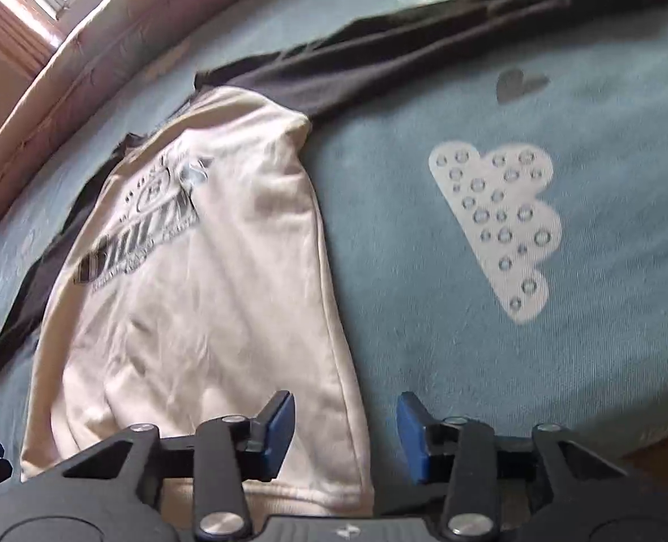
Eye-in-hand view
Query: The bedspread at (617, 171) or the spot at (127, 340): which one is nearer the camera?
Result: The closer one is the bedspread at (617, 171).
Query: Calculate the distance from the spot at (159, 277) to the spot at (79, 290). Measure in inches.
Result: About 6.3 inches apart.
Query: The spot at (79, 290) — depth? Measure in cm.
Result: I'd say 41.9 centimeters.
